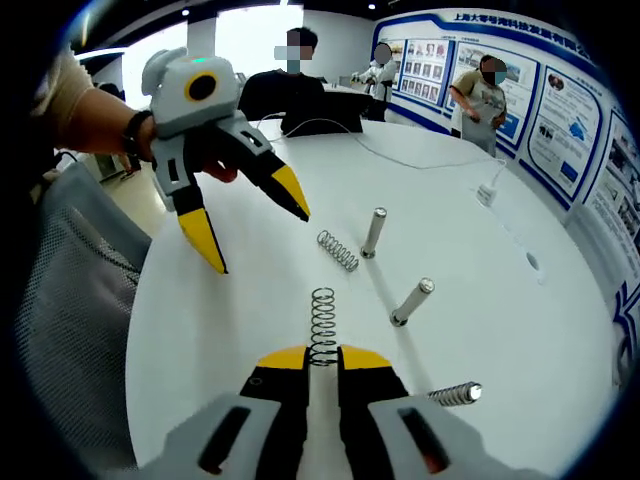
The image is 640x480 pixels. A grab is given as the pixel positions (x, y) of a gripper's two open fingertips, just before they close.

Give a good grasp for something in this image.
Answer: [[403, 288], [418, 323]]

